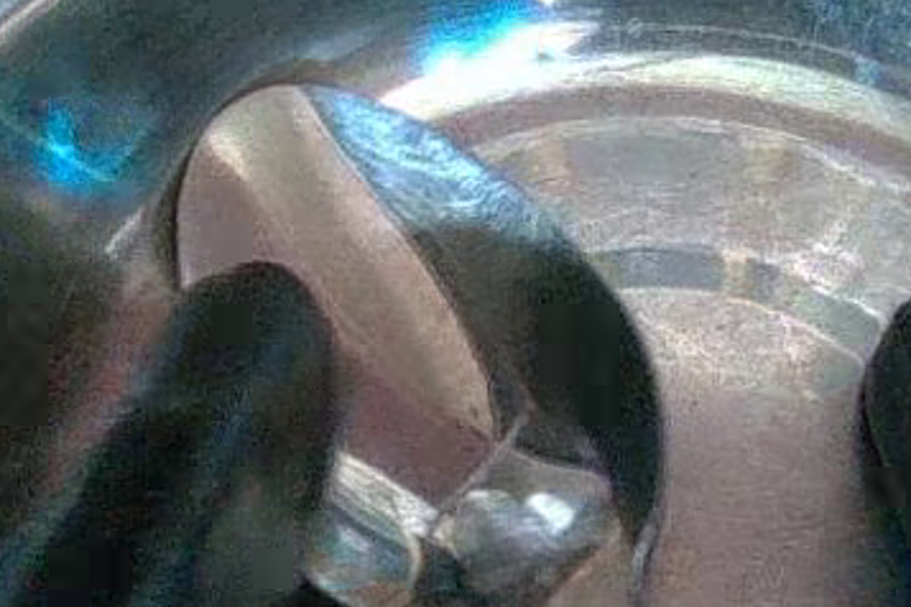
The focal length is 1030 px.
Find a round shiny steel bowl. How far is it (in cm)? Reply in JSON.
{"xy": [825, 54], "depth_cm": 13.6}
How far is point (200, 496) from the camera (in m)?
0.07
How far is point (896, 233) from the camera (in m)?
0.13
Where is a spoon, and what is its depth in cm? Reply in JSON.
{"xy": [483, 519], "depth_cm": 10.0}
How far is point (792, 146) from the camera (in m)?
0.13
